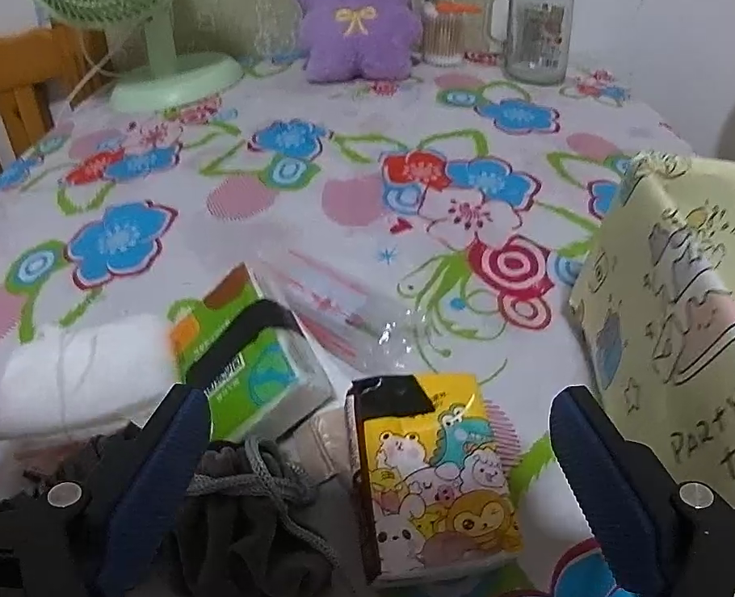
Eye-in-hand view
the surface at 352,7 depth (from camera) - 47.1 centimetres.
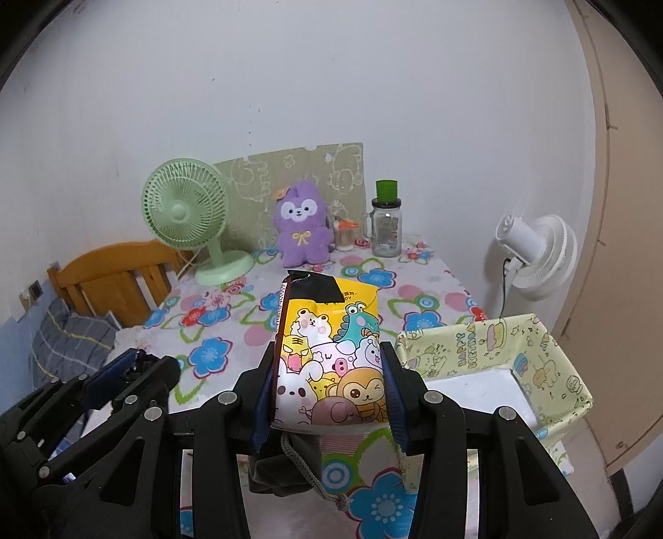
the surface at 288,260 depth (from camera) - 62.2 centimetres.
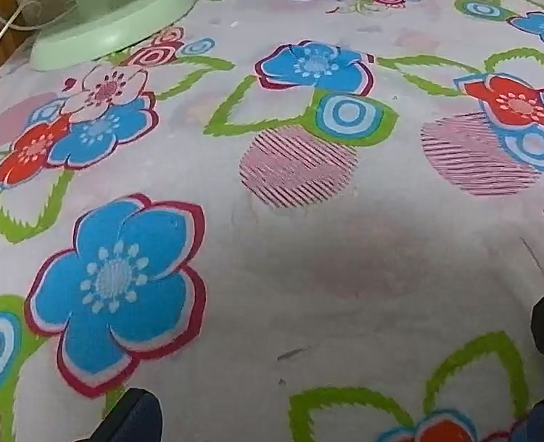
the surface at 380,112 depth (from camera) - 22.3 centimetres.
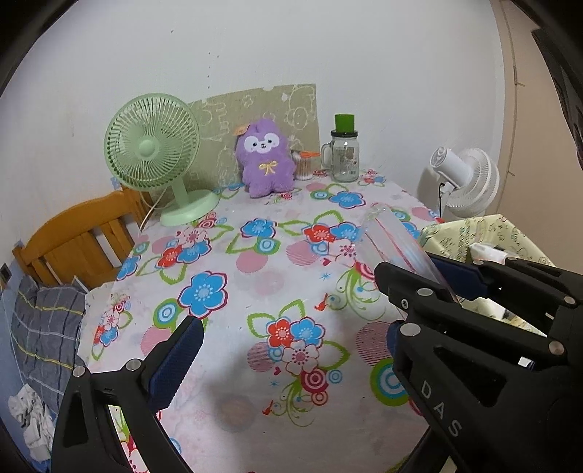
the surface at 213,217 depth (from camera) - 50.2 centimetres.
